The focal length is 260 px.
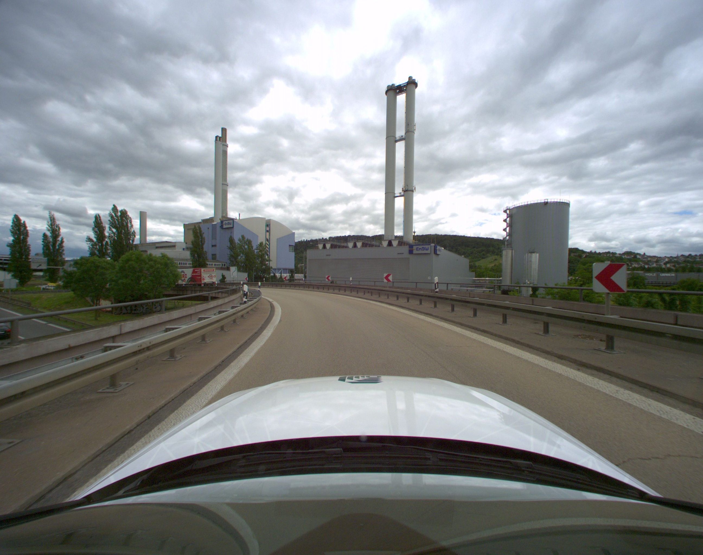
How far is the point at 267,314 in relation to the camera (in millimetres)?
11463

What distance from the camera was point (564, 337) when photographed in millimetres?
5397

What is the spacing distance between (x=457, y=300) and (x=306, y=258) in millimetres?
69764

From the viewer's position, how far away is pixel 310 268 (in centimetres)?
7559

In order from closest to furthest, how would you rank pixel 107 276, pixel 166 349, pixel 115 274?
1. pixel 166 349
2. pixel 115 274
3. pixel 107 276

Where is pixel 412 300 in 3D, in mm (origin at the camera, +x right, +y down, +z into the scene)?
(3024, 1315, 14092)

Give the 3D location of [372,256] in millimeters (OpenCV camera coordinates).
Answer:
(3981, -4721, 65595)

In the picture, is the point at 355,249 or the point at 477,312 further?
the point at 355,249

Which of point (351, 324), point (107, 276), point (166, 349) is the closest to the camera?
point (166, 349)

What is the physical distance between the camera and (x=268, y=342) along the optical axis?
650cm

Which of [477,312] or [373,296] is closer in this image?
[477,312]

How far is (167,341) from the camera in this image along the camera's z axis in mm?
4257

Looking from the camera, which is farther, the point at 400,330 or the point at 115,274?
the point at 115,274

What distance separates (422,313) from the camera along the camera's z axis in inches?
389

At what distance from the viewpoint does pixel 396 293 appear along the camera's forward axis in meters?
14.3

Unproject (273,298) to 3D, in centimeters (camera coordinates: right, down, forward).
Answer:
(-696, 185, 2214)

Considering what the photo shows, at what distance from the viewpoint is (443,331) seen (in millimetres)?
6727

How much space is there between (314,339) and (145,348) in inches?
139

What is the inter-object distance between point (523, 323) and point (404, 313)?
411cm

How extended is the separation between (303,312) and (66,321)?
132 ft

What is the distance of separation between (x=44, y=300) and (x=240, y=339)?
73492 millimetres

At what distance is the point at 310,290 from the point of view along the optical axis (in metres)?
29.8

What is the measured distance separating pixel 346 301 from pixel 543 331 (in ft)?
37.7
